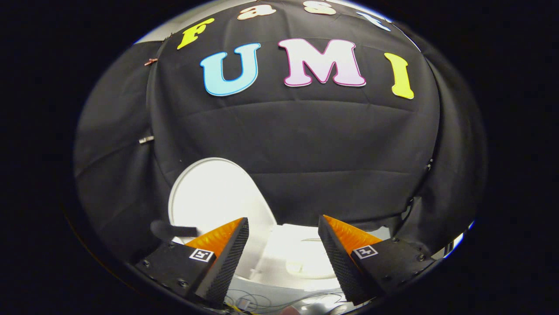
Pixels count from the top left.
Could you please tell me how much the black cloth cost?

Sorry, the photo can't show its price.

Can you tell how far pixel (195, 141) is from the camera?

729 mm

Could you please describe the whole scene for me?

A wide, round camera view shows a gripper with two black and orange fingers reaching towards a white, rounded object. Behind it hangs a black cloth decorated with colourful cut-out letters.

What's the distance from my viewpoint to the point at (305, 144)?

657 mm

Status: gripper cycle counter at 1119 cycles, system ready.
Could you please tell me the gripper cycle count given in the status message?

1119 cycles.

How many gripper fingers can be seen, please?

Two.

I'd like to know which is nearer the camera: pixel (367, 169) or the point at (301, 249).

The point at (301, 249)

